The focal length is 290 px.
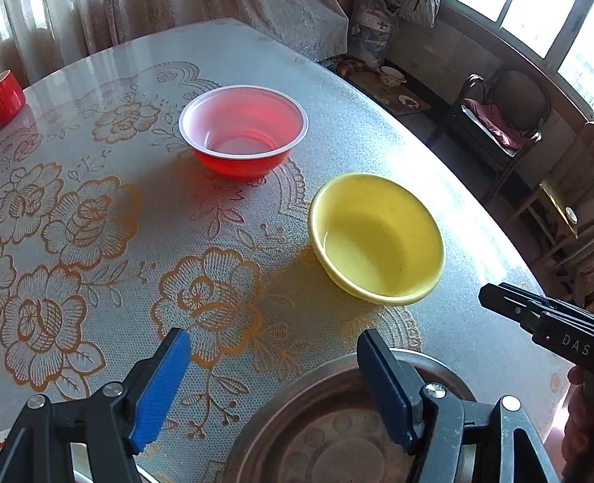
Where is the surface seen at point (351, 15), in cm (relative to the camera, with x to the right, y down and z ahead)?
(49.5, -186.6, 179.1)

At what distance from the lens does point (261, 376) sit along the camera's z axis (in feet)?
0.60

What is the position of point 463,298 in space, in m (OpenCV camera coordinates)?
(0.165, 0.053, 0.244)

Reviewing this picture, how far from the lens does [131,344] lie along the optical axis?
0.18m

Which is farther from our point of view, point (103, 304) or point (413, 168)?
point (413, 168)

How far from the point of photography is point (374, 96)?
6.211ft

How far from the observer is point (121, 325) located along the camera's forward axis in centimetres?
18.1

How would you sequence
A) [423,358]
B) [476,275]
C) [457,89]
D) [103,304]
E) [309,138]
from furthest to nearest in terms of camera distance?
[457,89] > [309,138] > [476,275] > [103,304] > [423,358]

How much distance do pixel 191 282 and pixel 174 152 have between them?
0.487 ft

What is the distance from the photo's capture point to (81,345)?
0.539 ft

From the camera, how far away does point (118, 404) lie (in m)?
0.06

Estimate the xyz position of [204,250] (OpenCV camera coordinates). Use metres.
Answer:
(-0.075, 0.007, 0.224)

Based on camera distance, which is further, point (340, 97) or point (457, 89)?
point (457, 89)

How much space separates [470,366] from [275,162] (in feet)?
0.84

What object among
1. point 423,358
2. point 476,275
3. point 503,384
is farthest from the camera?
point 476,275

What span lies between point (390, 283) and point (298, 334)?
3.57 inches

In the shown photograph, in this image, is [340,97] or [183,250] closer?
[183,250]

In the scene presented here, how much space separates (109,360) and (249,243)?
0.485ft

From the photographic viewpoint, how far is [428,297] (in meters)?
0.24

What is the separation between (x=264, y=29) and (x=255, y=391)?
1613mm

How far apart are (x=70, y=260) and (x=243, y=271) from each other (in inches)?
6.27

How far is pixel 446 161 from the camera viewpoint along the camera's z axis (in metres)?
1.64

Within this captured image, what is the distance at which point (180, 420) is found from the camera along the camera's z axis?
156 mm
